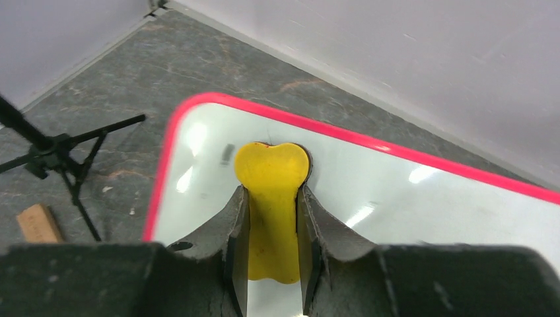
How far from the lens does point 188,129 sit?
0.496 ft

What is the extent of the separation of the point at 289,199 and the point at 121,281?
111mm

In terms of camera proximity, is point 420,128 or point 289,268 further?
point 420,128

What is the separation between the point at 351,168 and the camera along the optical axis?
0.513 ft

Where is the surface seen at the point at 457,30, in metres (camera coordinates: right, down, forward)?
(0.211, -0.151, 0.333)

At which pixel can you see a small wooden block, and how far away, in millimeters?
[39, 222], 312 millimeters

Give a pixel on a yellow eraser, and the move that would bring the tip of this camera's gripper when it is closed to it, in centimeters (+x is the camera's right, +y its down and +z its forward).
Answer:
(272, 198), offset (-0.1, 0.2, -0.9)

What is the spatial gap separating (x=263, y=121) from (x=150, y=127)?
29.6cm

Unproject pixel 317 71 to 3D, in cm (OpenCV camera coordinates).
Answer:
(6.3, -14.3, 46.5)

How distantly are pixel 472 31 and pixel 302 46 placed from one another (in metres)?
0.240

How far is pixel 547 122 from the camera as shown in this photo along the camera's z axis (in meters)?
0.352

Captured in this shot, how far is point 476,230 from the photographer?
5.89 inches

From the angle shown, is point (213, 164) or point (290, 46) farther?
point (290, 46)

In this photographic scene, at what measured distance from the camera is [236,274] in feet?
0.252

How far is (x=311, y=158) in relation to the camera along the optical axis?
0.156 meters

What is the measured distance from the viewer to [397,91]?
43.5cm

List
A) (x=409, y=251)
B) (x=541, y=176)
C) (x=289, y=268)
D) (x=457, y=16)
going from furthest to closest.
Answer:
1. (x=541, y=176)
2. (x=457, y=16)
3. (x=289, y=268)
4. (x=409, y=251)

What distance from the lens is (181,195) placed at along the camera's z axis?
0.523 ft

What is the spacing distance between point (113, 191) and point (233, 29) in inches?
13.39
